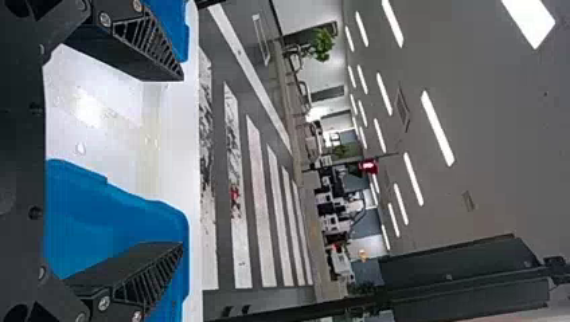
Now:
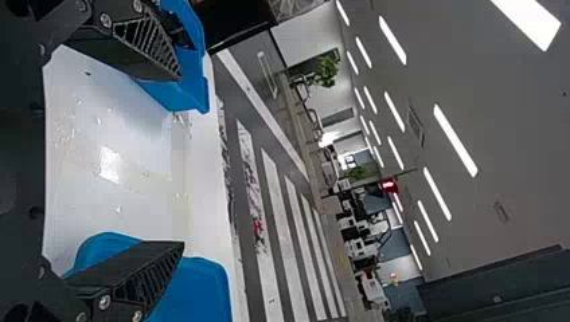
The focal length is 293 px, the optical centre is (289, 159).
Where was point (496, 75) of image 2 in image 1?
[486, 69]
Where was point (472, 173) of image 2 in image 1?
[449, 163]
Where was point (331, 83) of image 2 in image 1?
[325, 58]
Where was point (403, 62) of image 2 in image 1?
[400, 44]
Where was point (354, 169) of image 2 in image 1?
[337, 147]
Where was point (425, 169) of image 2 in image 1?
[405, 154]
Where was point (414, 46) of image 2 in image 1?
[413, 29]
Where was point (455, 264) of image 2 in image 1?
[419, 247]
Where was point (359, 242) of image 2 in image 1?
[333, 217]
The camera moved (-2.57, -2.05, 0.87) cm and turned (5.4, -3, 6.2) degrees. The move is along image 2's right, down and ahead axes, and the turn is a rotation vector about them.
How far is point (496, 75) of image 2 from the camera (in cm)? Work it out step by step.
Match in image 1: (486, 69)
Lens distortion: small
With the camera's turn undone = (486, 69) rotated by (-5.4, 3, -6.2) degrees = (493, 74)
Shift in x = 493 - 496 = -3 px, too small to triangulate
Depth by eye ~ 292.2 cm
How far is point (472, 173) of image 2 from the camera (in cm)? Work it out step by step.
Match in image 1: (449, 163)
Lens distortion: small
With the camera's turn undone = (449, 163) rotated by (-5.4, 3, -6.2) degrees = (471, 172)
Shift in x = 471 - 472 = -1 px, too small to triangulate
Depth by eye ~ 414.4 cm
